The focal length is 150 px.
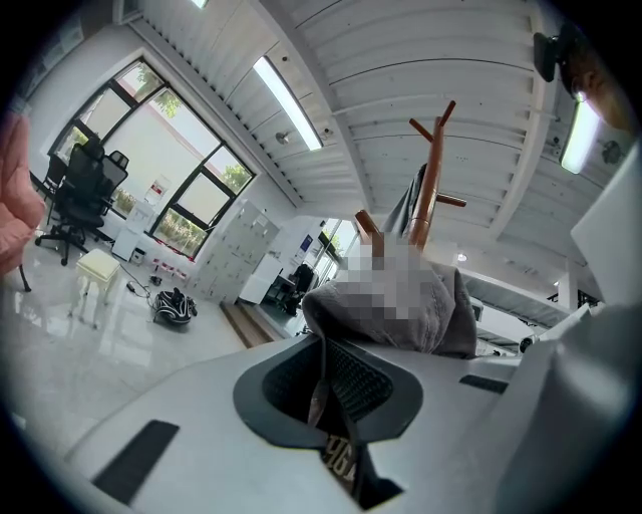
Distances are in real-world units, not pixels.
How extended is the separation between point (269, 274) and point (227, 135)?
9.468 feet

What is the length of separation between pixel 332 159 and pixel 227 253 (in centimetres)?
232.3

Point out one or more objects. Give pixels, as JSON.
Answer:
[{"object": "cap", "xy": [445, 323]}]

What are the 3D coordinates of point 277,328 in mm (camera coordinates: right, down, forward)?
(-770, 1255, 2506)

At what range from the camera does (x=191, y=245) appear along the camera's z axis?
2.375m

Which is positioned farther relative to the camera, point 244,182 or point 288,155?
point 244,182

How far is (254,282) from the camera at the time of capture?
113.39 inches

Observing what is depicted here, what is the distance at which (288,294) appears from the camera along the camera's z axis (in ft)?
13.665

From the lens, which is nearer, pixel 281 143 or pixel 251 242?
pixel 281 143

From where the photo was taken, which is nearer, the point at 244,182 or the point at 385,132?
the point at 385,132

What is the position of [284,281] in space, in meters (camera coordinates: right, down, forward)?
(-0.959, 0.611, 3.924)

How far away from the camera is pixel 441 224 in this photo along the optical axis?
186.6cm

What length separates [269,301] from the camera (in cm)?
383.6

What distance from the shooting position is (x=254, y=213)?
2.522 m

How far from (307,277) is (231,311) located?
256.1cm

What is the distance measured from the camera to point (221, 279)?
7.764 feet

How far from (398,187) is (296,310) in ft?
13.223

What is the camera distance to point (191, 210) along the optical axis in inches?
87.28
